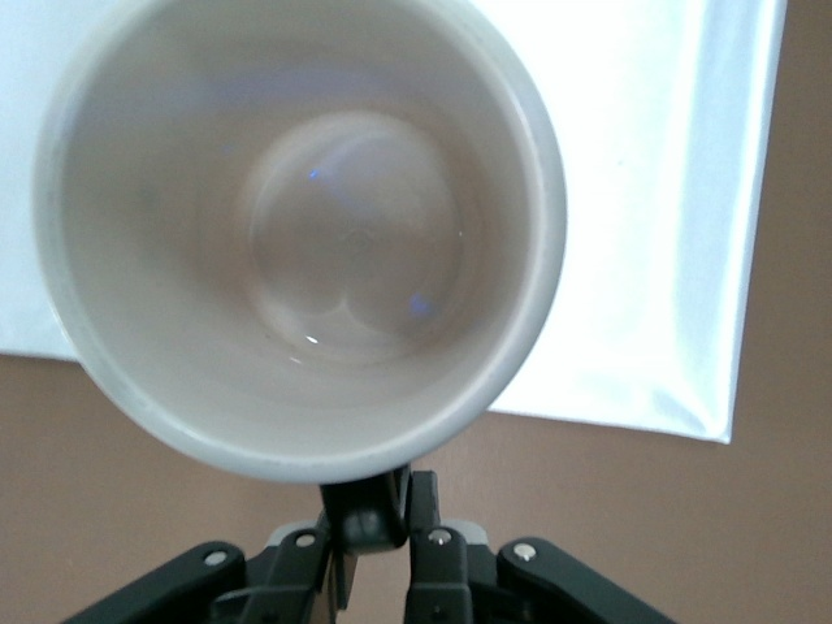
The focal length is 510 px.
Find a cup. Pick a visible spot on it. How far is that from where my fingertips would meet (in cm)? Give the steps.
Where the fingertips would meet: at (385, 497), depth ≈ 16.4 cm
Cup: at (302, 198), depth ≈ 16.3 cm
Ahead = object depth − fingertip depth = 16.3 − 16.4 = -0.1 cm
Right of the fingertips ≈ -2.7 cm
Down from the fingertips ≈ -9.7 cm
Total distance = √(ahead² + right² + down²) = √((-0.1)² + (-2.7)² + (-9.7)²) = 10.1 cm
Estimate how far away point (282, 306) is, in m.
0.166
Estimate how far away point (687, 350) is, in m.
0.284
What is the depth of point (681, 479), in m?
0.286
